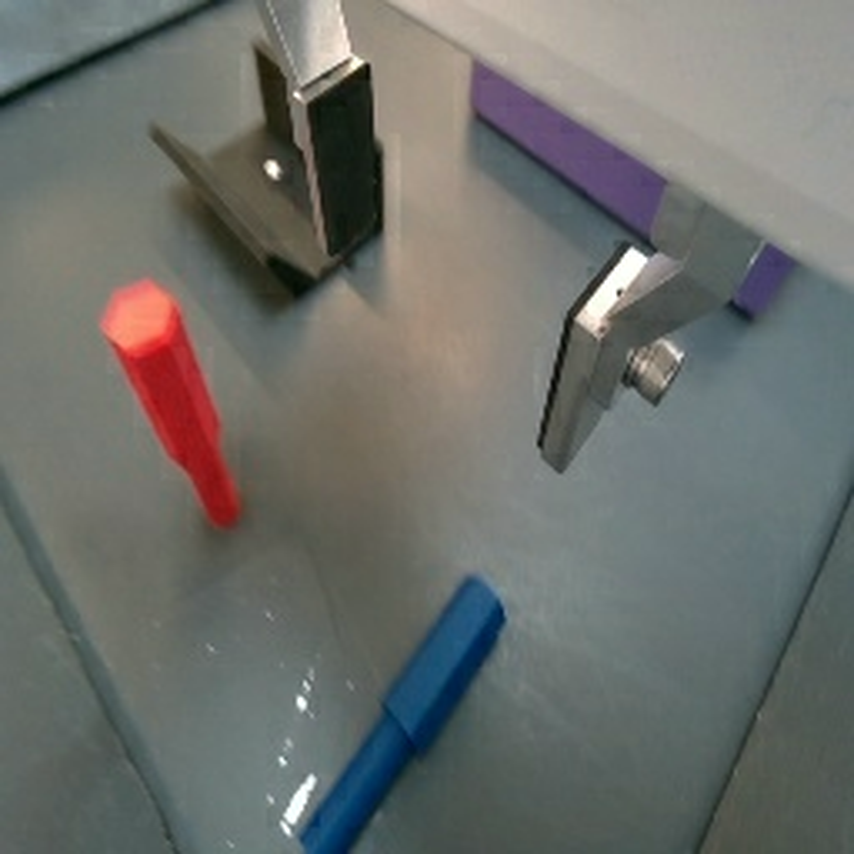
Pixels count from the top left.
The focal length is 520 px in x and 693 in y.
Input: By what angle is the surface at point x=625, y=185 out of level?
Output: 90°
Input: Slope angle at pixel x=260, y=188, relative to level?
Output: 2°
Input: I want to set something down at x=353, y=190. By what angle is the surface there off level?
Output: 87°
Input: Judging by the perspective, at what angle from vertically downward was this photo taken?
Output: 34°
